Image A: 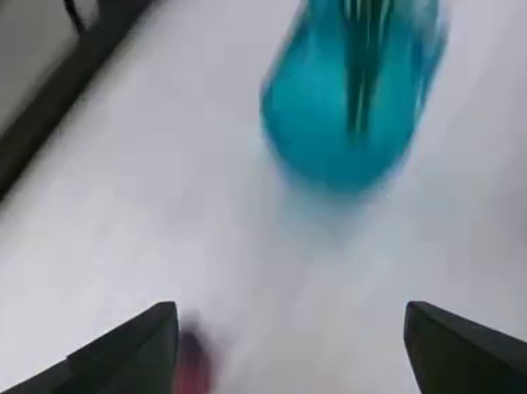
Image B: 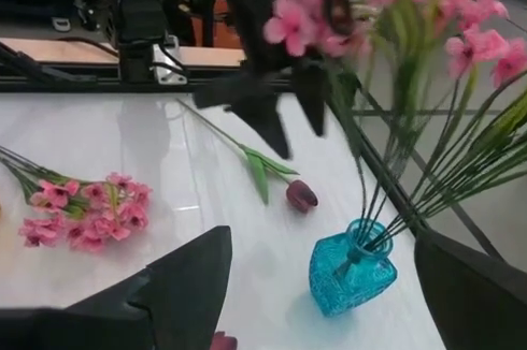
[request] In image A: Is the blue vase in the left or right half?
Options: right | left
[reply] right
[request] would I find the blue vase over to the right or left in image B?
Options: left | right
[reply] right
